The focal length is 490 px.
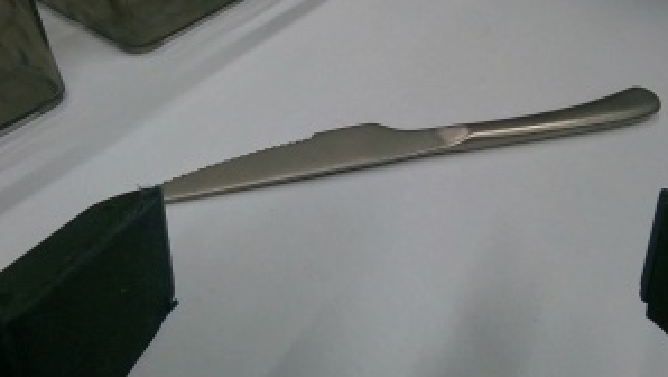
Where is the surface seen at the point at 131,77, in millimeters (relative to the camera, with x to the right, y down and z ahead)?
(-84, -46, 203)

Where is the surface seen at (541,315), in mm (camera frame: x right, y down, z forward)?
(64, 39, 147)

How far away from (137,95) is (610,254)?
0.187 meters

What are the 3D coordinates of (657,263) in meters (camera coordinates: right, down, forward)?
(0.055, 0.013, 0.079)

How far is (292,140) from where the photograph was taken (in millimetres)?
188

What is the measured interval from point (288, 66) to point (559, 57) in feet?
0.464

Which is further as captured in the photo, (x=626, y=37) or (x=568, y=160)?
(x=626, y=37)

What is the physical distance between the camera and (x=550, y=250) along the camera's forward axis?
0.164 meters

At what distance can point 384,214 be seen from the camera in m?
0.168

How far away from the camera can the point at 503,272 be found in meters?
0.156

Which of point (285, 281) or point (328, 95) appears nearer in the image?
point (285, 281)

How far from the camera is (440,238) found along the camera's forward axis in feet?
0.534

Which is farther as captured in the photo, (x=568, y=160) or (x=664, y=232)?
(x=568, y=160)

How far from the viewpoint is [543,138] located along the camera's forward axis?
0.201 m

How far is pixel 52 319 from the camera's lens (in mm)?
63

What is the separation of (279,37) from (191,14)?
0.133 feet

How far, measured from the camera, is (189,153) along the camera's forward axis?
0.178 m

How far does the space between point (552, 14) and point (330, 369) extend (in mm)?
244

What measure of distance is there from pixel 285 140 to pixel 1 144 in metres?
0.098

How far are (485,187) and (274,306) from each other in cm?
9.0

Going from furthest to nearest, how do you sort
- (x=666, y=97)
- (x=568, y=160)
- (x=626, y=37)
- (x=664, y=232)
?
(x=626, y=37), (x=666, y=97), (x=568, y=160), (x=664, y=232)

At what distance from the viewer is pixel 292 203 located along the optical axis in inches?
6.61

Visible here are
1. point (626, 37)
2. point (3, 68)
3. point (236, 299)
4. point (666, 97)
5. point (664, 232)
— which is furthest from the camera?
point (626, 37)
